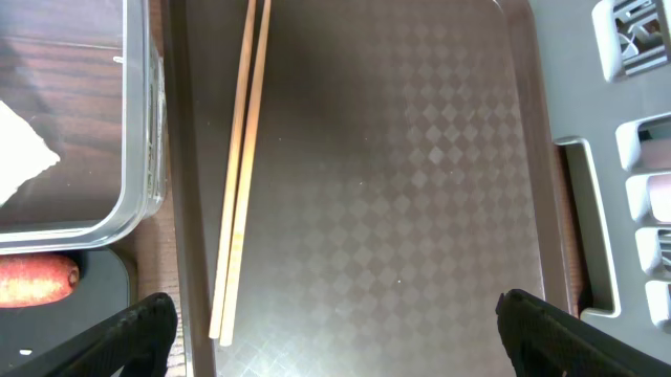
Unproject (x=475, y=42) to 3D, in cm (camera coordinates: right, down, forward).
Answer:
(12.1, -12.9, 29.7)

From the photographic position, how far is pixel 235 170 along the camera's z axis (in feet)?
0.751

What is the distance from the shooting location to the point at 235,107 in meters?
0.233

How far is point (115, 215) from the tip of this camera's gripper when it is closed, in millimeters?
92

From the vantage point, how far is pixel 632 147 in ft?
0.853

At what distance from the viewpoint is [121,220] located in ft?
0.422

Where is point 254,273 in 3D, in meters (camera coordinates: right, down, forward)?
(-0.056, 0.057, 0.230)

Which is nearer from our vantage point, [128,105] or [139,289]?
[128,105]

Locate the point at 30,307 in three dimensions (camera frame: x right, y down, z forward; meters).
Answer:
(-0.177, 0.068, 0.194)

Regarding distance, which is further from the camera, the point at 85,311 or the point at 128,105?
the point at 85,311

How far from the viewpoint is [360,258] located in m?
0.251

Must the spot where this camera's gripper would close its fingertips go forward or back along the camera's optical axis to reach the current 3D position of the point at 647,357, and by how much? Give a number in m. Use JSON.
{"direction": "back", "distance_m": 0.036}

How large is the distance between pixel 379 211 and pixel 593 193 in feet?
0.602

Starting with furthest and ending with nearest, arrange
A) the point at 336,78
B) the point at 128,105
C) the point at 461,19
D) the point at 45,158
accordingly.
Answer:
the point at 461,19 > the point at 336,78 > the point at 45,158 > the point at 128,105

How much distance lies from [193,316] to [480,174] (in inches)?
9.54

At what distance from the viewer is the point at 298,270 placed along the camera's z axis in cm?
23.8

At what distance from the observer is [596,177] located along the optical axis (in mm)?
278

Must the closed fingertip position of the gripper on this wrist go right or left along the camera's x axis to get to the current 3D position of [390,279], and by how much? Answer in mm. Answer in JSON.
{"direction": "right", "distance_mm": 41}

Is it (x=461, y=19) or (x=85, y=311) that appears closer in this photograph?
(x=85, y=311)

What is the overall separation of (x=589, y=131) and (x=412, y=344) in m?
0.226

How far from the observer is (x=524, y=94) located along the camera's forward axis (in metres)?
0.304

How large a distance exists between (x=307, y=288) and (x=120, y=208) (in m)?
0.141

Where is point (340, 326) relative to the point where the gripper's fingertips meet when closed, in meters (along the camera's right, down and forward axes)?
(0.003, 0.065, 0.148)

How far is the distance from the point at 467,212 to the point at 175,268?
222 mm

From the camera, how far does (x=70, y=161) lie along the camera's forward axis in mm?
208

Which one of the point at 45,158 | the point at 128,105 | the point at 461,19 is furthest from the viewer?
the point at 461,19

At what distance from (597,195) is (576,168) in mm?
31
